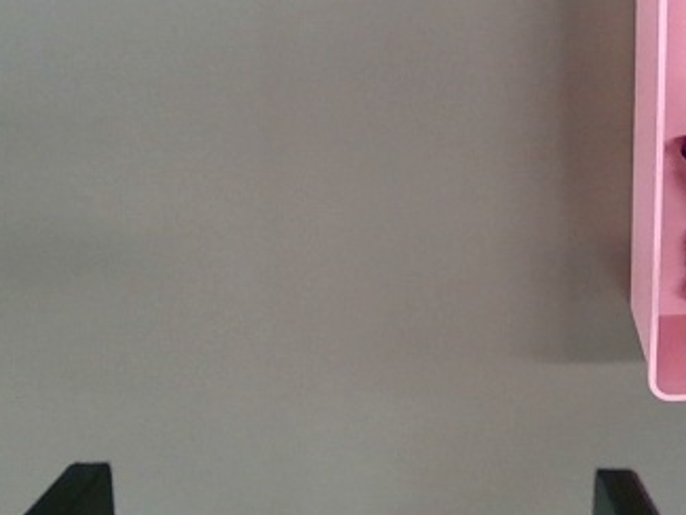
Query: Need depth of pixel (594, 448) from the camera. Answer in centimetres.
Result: 64.6 cm
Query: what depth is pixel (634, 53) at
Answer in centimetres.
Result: 52.7 cm
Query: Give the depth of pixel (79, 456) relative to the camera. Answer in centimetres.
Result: 70.2 cm
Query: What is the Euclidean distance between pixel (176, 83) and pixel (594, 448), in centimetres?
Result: 42.3 cm
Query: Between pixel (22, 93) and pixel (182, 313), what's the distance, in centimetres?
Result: 19.6 cm
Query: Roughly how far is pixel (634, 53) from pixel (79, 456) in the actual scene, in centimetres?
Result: 53.7 cm
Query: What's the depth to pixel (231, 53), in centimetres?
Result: 55.9 cm
